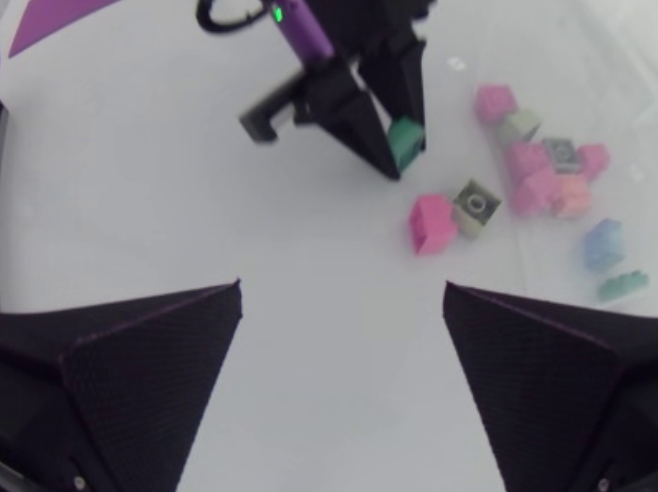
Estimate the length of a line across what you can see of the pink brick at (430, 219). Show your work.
Real span ≈ 4.1 cm
Endpoints: (424, 195), (439, 252)
Apparent span = √((439 − 424)² + (252 − 195)²) = 59 px
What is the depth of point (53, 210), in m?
0.259
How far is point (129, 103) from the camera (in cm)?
32.5
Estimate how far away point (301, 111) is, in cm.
21.7
